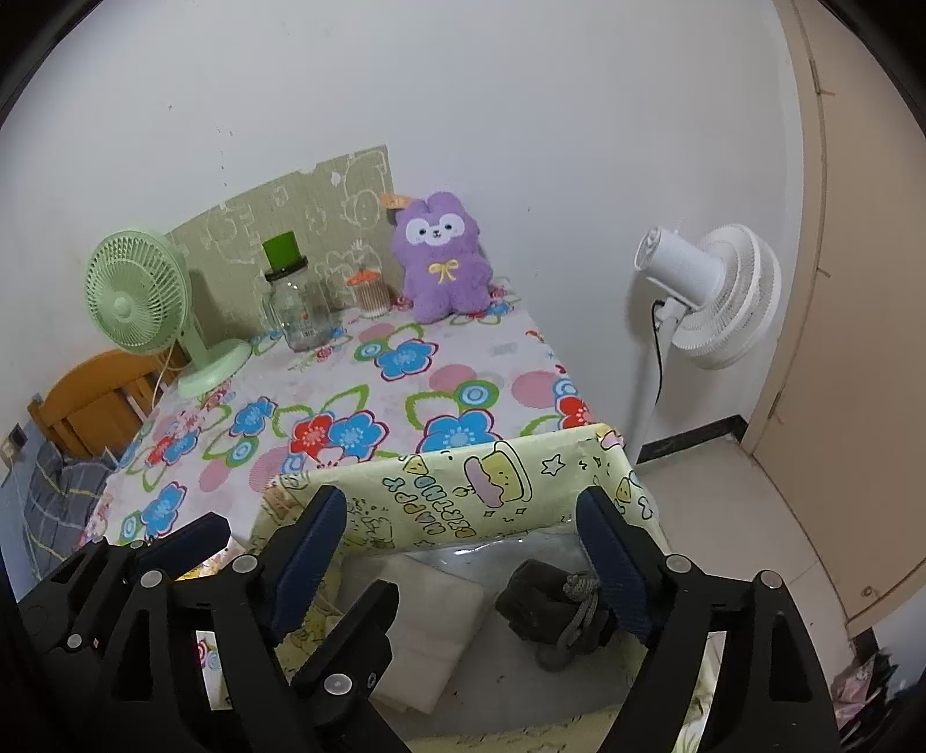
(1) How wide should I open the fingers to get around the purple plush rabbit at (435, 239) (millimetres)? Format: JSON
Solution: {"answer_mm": 118}
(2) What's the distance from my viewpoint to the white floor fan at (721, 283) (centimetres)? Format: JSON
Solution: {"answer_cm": 46.6}
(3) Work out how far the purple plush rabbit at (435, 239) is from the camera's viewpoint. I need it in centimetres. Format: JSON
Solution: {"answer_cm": 49.1}
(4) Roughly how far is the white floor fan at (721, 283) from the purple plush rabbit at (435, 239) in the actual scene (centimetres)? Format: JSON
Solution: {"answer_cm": 48.6}
